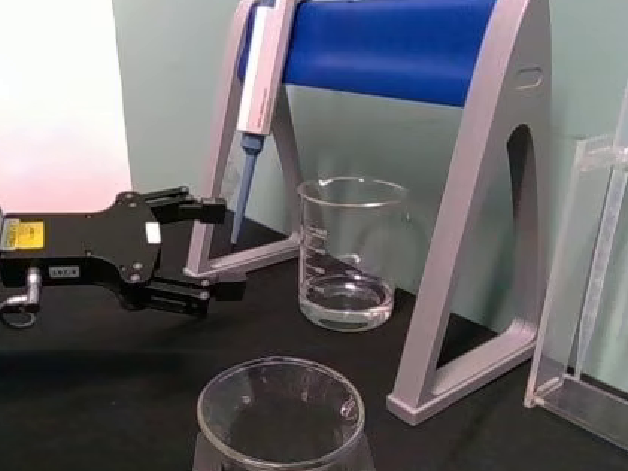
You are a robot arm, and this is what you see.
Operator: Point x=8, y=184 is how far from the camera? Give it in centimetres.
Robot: Point x=8, y=184 appears at a camera distance of 99.1 centimetres.
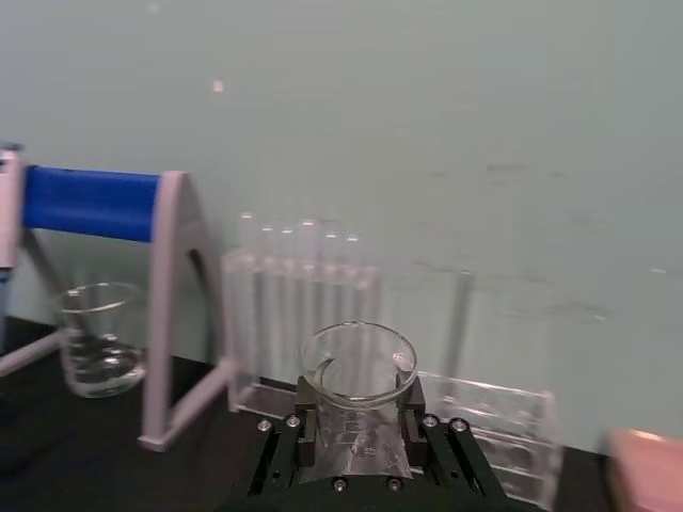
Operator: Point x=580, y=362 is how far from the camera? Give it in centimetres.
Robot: Point x=580, y=362 appears at a camera distance of 41.2 centimetres.
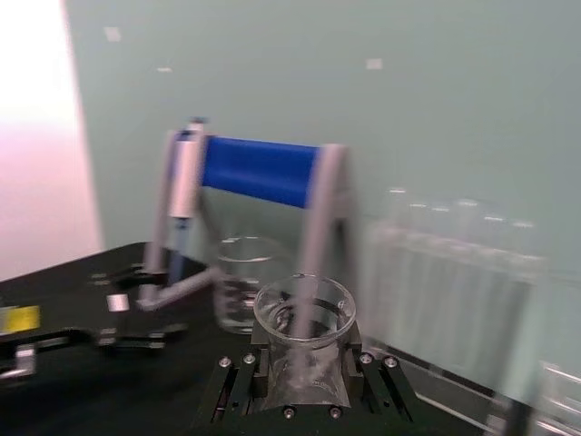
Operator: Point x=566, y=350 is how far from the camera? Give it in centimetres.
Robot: Point x=566, y=350 appears at a camera distance of 35.7 centimetres.
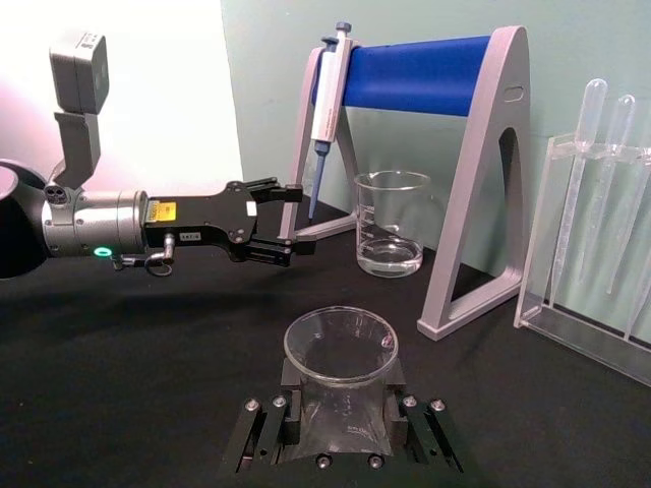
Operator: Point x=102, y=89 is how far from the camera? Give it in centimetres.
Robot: Point x=102, y=89 appears at a camera distance of 26.9 centimetres.
